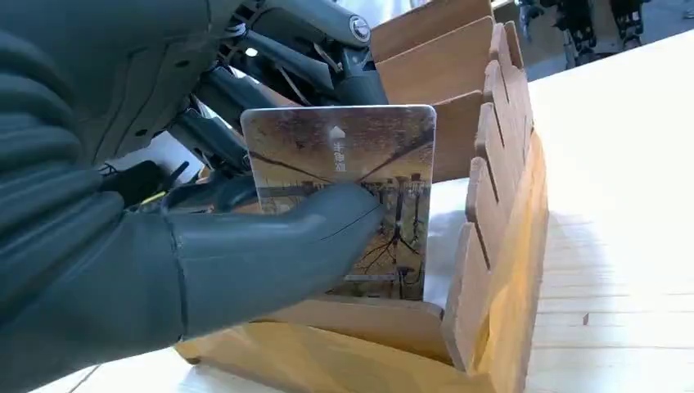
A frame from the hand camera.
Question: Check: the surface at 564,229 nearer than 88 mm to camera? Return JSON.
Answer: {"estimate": false}

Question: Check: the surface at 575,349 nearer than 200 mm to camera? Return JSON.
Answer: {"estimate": true}

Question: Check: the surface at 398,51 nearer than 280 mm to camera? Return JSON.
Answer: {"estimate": true}

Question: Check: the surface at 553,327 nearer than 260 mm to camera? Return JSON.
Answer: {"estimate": true}

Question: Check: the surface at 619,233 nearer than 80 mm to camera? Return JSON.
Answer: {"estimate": false}

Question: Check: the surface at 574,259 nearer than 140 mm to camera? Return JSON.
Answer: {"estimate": false}

